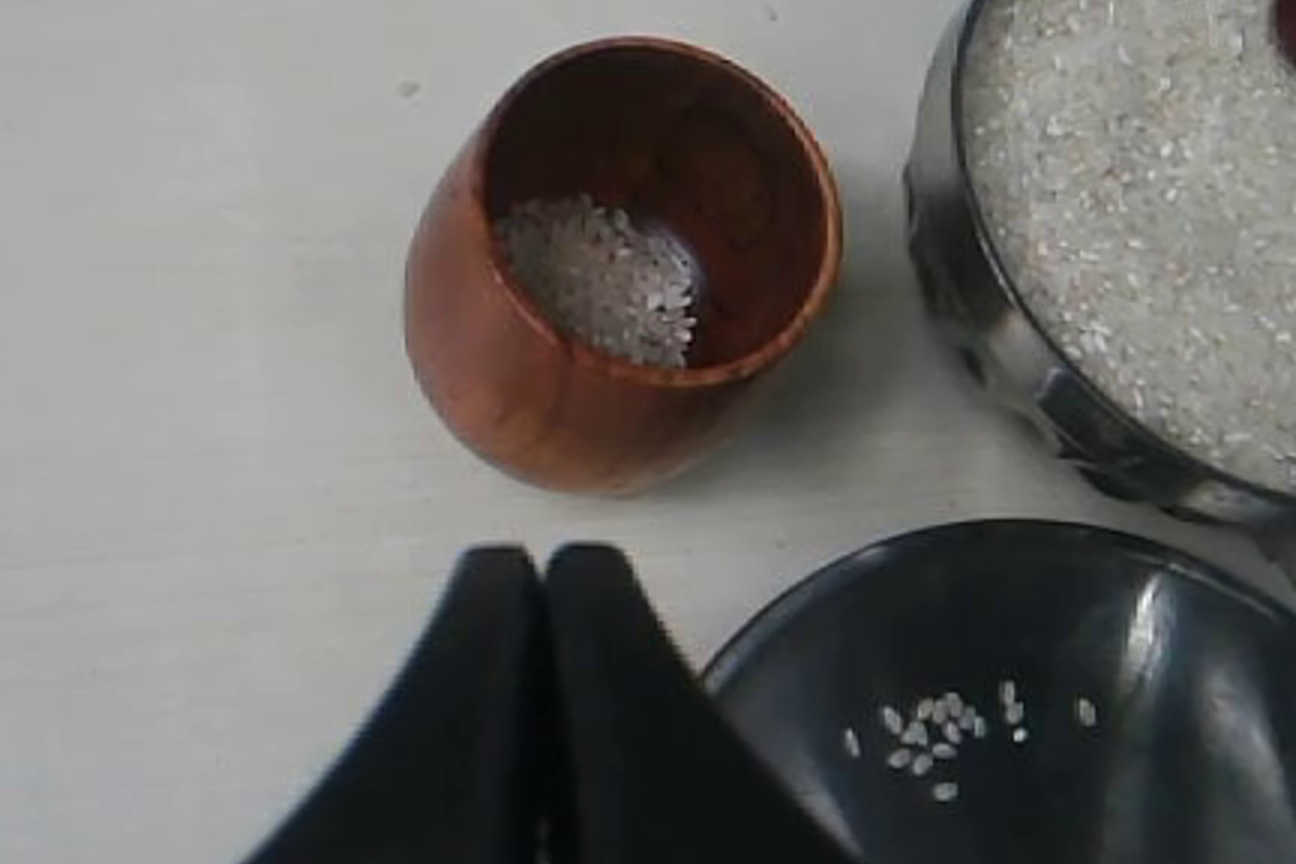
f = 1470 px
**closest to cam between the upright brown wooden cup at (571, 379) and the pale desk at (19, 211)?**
upright brown wooden cup

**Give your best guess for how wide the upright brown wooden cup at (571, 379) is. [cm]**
8.5

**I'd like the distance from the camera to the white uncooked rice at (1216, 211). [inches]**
11.9

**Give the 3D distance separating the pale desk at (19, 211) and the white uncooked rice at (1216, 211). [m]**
0.245

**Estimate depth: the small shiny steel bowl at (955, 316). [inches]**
11.6

